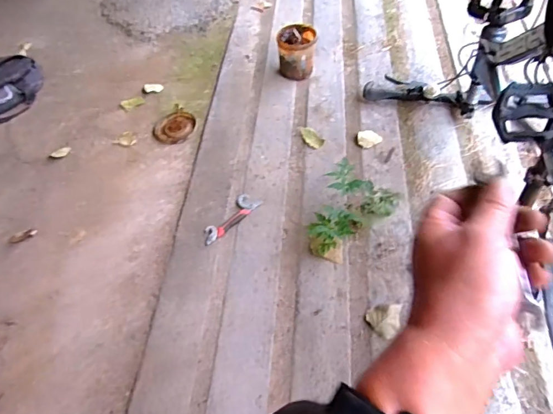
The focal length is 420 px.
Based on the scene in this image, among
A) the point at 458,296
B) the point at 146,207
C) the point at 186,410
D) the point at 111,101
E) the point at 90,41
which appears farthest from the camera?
the point at 90,41

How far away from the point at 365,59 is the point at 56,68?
107.6 centimetres

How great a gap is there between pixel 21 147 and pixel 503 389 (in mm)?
1365

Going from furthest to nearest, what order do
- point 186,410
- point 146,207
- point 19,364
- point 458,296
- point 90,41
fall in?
1. point 90,41
2. point 146,207
3. point 19,364
4. point 186,410
5. point 458,296

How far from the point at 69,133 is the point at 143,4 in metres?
0.685

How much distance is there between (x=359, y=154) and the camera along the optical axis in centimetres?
114.1

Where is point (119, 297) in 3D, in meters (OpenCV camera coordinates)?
(-0.354, 0.205, 0.930)

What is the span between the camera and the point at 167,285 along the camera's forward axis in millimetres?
928

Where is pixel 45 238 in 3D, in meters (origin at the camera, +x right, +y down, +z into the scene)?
(-0.582, 0.079, 1.032)

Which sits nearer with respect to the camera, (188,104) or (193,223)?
(193,223)

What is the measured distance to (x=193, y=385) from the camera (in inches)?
31.67

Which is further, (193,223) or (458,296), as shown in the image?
(193,223)

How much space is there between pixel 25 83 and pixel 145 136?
474 millimetres

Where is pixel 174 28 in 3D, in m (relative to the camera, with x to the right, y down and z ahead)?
(-0.382, -0.667, 1.548)

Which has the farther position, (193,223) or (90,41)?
(90,41)

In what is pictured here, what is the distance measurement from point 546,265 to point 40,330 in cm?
99.9

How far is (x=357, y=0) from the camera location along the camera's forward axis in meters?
1.632

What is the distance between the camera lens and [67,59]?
4.844 feet

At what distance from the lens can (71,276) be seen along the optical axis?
97.1 cm

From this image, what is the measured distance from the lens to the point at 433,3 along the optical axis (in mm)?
1598

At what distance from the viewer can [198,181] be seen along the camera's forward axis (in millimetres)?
1107

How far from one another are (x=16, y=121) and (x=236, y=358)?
1039 mm

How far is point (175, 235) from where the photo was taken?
100.8cm
